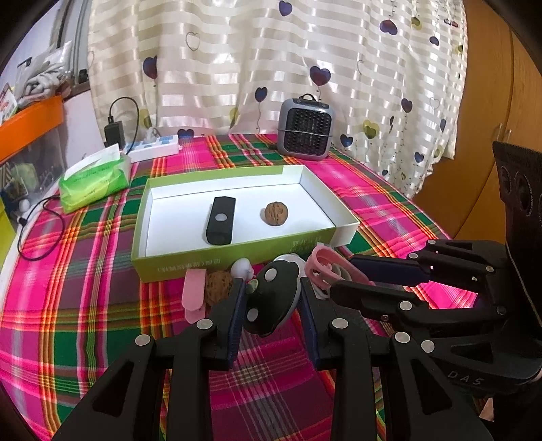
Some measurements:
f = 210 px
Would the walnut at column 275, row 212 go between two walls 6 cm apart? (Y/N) Y.
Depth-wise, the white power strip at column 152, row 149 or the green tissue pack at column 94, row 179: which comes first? green tissue pack
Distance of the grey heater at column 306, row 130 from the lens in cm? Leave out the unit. 39.8
